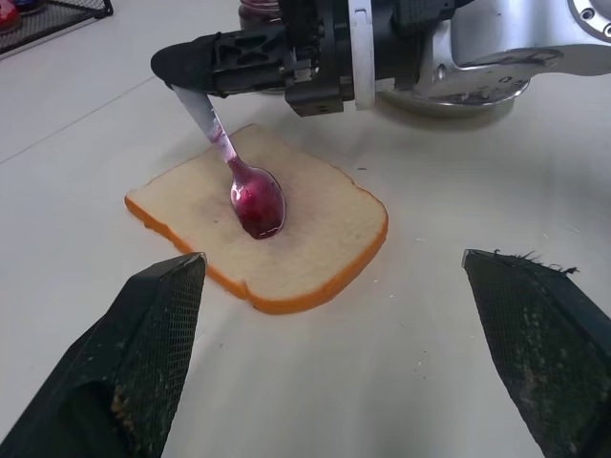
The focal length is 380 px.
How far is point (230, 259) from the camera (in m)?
0.194
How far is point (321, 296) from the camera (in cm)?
18.3
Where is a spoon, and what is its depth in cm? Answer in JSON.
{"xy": [258, 199], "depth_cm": 19.6}
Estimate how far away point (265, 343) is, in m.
0.173
